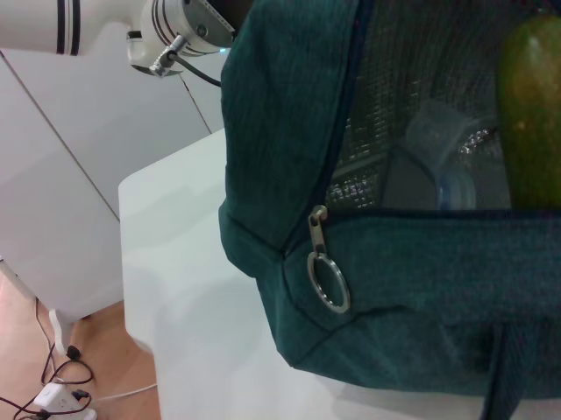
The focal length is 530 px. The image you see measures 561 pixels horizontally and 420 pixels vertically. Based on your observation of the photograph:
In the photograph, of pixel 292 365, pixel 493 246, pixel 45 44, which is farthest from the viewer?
pixel 45 44

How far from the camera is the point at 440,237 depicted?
0.201 metres

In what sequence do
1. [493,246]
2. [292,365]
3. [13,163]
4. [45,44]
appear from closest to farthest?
[493,246], [292,365], [45,44], [13,163]

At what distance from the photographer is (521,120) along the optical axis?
7.84 inches

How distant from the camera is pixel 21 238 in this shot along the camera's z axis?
1.667 meters

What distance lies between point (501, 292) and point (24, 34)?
16.08 inches

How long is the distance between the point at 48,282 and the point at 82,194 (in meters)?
0.351

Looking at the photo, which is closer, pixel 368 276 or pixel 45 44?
pixel 368 276

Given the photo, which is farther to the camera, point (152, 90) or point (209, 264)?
point (152, 90)

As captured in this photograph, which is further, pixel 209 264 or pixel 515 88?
pixel 209 264

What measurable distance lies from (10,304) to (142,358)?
2.806ft

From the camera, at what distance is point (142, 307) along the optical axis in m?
0.516

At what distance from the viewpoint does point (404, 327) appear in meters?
0.224

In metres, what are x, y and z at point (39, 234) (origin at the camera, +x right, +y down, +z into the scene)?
(-0.774, 0.069, 1.675)

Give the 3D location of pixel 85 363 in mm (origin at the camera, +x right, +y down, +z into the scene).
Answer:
(-643, 486, 1712)

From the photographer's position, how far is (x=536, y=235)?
7.37 inches

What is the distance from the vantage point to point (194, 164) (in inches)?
29.79

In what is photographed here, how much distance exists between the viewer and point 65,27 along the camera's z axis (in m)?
0.429

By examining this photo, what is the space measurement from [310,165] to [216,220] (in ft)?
1.253

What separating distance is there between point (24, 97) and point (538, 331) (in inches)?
60.78

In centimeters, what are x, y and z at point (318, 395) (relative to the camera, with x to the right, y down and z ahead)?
(2.2, 12.5, 36.2)

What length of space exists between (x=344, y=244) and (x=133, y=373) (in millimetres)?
1523

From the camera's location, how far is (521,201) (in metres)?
0.211
